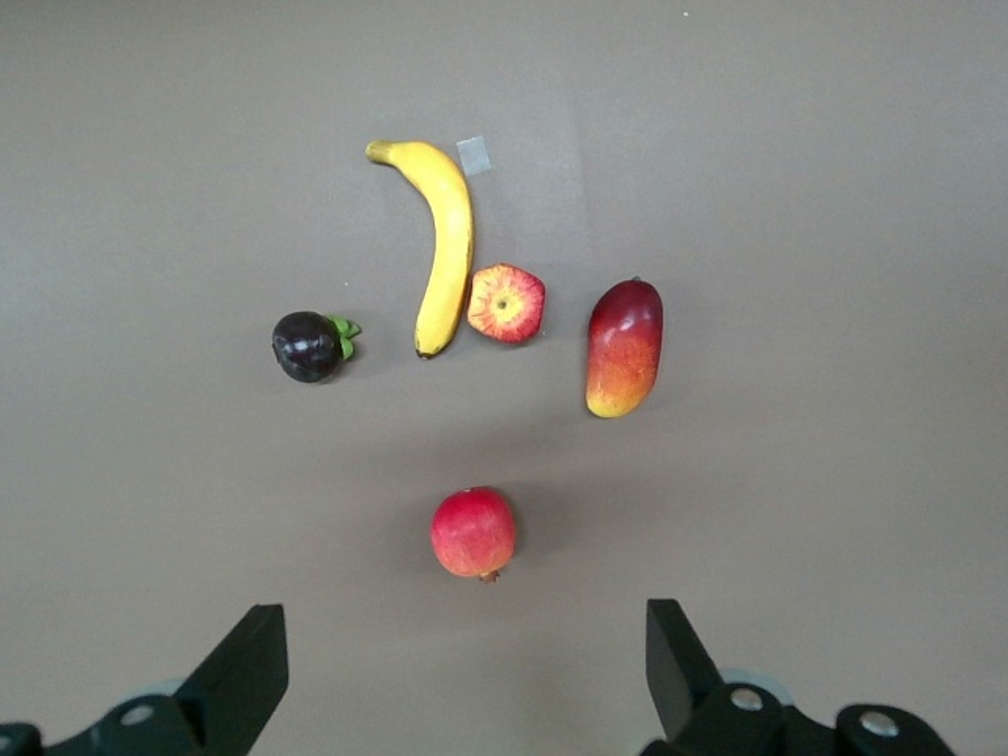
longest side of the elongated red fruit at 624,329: 12 centimeters
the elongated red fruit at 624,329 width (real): 6 centimeters
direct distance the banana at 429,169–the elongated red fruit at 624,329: 21 centimeters
